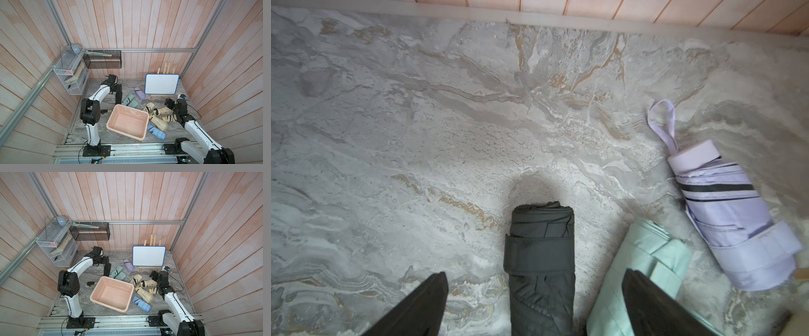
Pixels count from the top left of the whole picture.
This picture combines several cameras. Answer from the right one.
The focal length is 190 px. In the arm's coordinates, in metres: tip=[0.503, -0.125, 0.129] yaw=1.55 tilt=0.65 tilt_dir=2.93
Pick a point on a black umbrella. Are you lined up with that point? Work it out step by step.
Black umbrella: pixel (540, 261)
Where the gripper would land, going straight down: (522, 245)
Error right in the image ≈ 0.016 m
Error up in the image ≈ -0.014 m
Image right, in the arm's axes = (cos(yaw), sin(yaw)) = (cos(1.55), sin(1.55)) = (0.021, 1.000)
Image up, in the arm's axes = (-sin(yaw), cos(yaw)) = (-1.000, 0.021)
Move = error right × image right + error up × image up = 0.016 × (0.021, 1.000) + (-0.014) × (-1.000, 0.021) = (0.014, 0.016) m
Goal = tip + move = (0.503, -0.125) + (0.014, 0.016) = (0.517, -0.109) m
Length of the move = √(0.014² + 0.016²) = 0.021 m
Lined up (within 0.02 m)? 0.021 ≥ 0.02, so no
